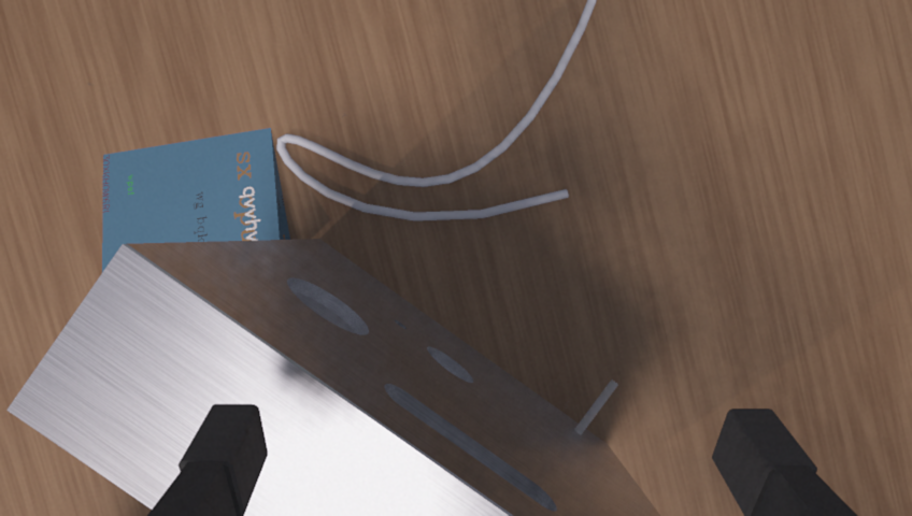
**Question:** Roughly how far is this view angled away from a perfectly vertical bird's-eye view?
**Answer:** 3°

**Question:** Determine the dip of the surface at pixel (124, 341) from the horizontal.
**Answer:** 0°

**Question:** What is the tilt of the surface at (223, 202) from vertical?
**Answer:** 74°

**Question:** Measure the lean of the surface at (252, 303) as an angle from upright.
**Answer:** 0°

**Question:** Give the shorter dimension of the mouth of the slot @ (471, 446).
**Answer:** 1.4 centimeters

